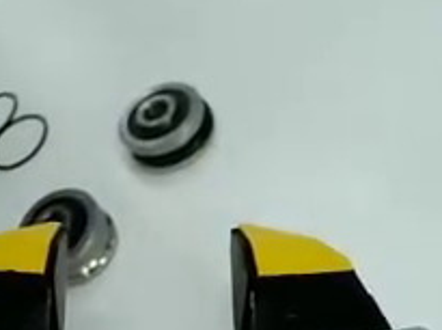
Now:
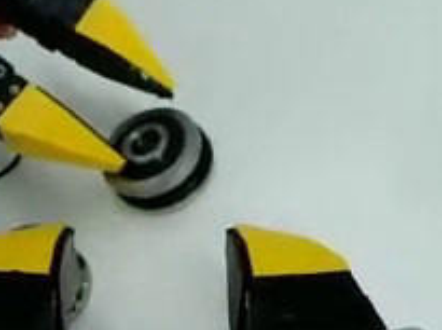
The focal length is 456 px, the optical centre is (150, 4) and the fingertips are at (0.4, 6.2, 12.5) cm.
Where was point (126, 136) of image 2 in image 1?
[137, 109]
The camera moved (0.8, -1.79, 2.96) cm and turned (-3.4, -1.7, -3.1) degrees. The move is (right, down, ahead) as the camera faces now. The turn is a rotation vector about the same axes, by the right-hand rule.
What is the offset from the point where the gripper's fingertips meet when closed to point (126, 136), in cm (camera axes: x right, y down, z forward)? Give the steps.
Match in image 1: (137, 109)
Lens distortion: small
With the camera's turn undone = (137, 109) rotated by (3.4, 1.7, 3.1) degrees = (146, 80)
Shift in y = 80 − 136 = -56 px
Pixels from centre = 80 − 4 = 76 px
Depth = (focal length × move down − pixels from centre × move ahead) ÷ shift = (456 × (-1.79) − 76 × 2.96) ÷ (-56) = (-816.24 − 224.96) ÷ (-56) = -1041.2 ÷ (-56) = 18.6 cm
Right of the camera ≈ -1.0 cm
Down from the camera ≈ 5.6 cm
Offset = (right, down, depth) − fingertips = (-1.0, 5.6, 18.6) − (0.4, 6.2, 12.5) = (-1.4, -0.6, 6.1) cm
Between the fingers? no
